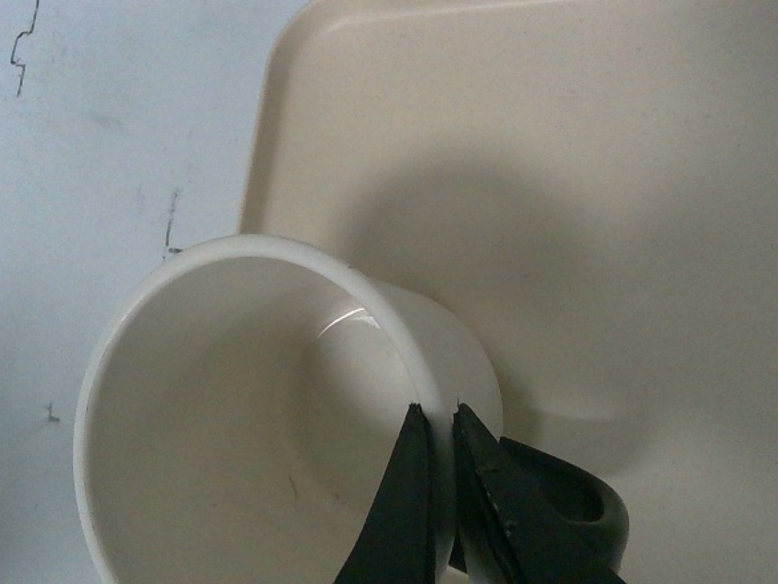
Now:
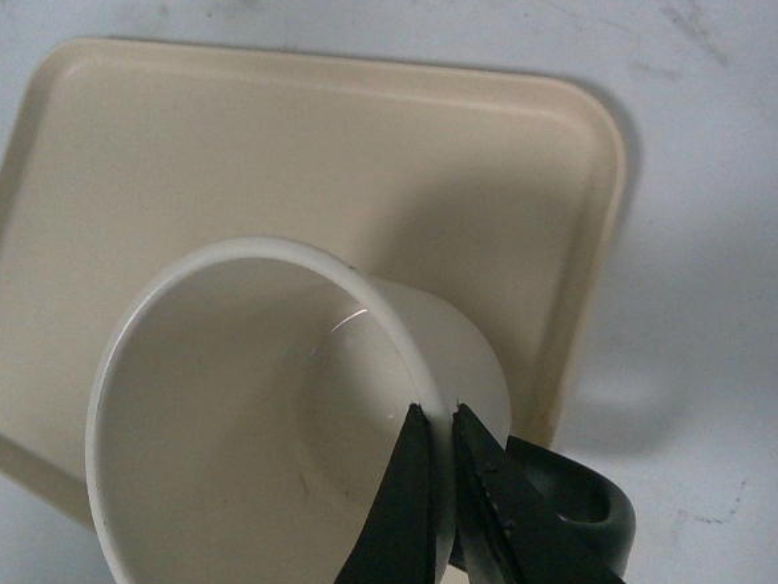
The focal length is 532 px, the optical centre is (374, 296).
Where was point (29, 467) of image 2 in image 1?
hidden
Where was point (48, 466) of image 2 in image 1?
hidden
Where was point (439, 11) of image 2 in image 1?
out of view
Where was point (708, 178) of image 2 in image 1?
out of view
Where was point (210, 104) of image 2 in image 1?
[566, 36]
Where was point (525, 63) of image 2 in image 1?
out of view
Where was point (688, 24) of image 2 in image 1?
out of view
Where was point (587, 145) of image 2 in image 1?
out of view
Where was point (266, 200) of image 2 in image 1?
[710, 145]
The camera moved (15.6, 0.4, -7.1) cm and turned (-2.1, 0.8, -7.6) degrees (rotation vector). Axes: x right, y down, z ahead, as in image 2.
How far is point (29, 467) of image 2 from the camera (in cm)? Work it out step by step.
Same point in image 1: hidden, so can't triangulate
Depth: about 26.3 cm
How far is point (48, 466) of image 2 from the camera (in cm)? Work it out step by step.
Same point in image 1: hidden, so can't triangulate
Depth: about 26.1 cm
